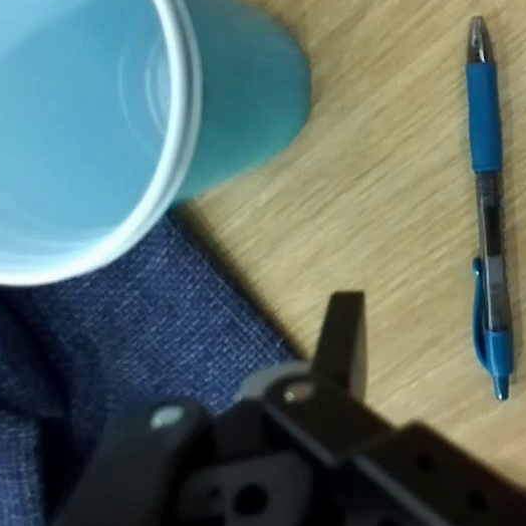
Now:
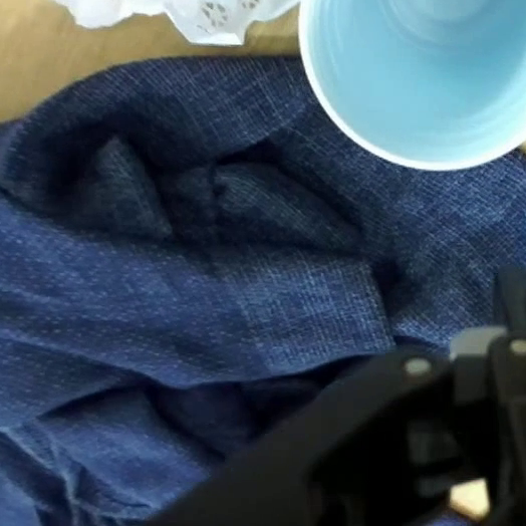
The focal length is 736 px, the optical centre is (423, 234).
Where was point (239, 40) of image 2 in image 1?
out of view
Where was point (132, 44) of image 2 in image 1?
out of view
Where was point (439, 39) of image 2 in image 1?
hidden
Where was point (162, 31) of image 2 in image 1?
out of view
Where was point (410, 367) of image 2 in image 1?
on the gripper
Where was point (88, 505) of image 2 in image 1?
out of view
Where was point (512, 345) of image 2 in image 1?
on the gripper
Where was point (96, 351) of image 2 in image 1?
out of view
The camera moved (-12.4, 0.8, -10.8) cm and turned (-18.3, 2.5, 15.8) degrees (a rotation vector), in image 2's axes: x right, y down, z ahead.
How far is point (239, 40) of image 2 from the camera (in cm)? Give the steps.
Same point in image 1: out of view, so can't triangulate
Depth: about 36.1 cm
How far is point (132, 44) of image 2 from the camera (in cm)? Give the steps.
Same point in image 1: out of view, so can't triangulate
Depth: about 39.1 cm
